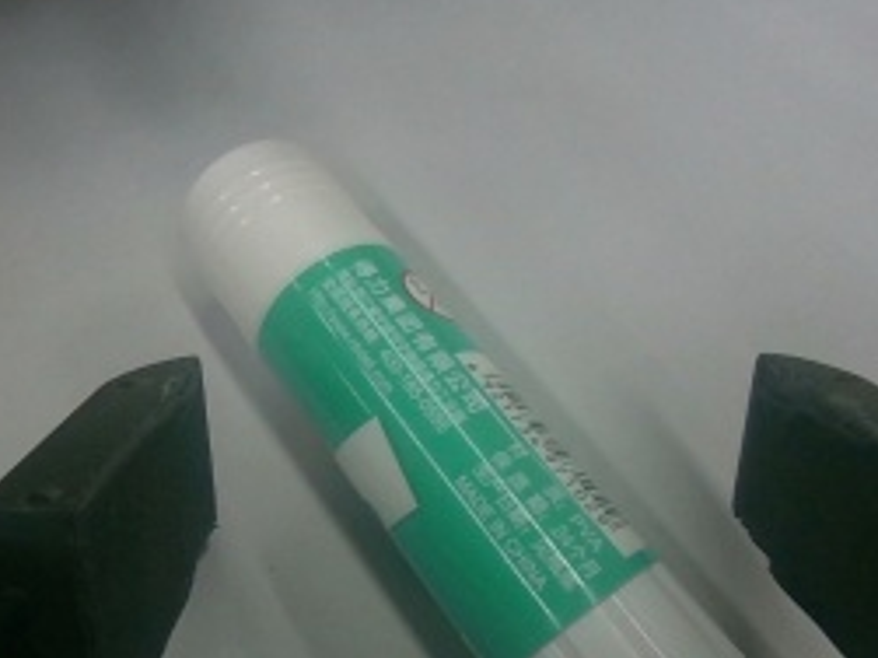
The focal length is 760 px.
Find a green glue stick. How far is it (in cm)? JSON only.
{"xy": [606, 656], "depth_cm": 7.9}
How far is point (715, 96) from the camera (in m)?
0.143
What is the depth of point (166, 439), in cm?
8.3
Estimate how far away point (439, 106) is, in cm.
14.6
